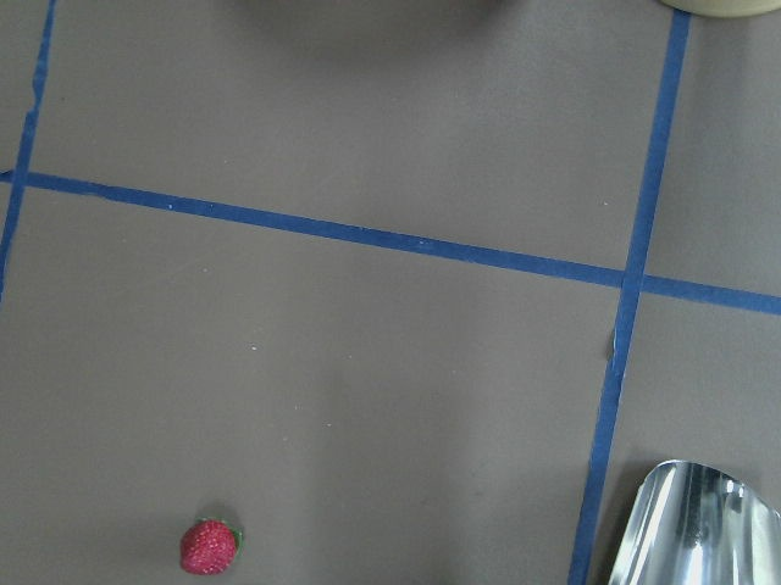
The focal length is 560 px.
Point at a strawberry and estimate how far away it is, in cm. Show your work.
Location: (210, 546)
Edge pixels: (179, 546), (239, 546)
Size in the image = 239 − 179 = 60 px
Real size ≈ 3.4 cm
Distance = focal length × real size ÷ size in the image = 560 × 3.4 ÷ 60 = 31.7 cm
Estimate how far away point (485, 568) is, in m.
0.33
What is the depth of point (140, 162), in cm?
36.8
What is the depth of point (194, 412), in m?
0.36
